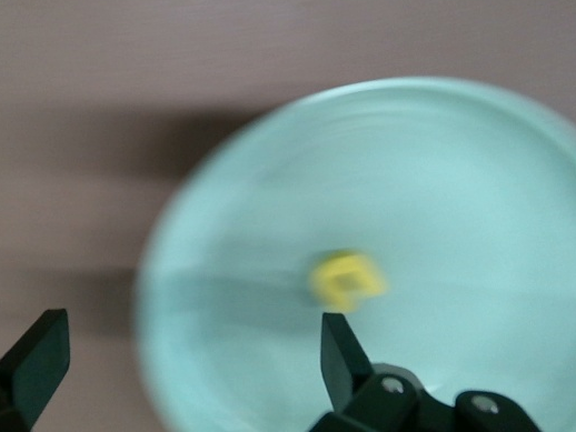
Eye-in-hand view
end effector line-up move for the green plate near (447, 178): 0.105 meters right; 0.053 meters up
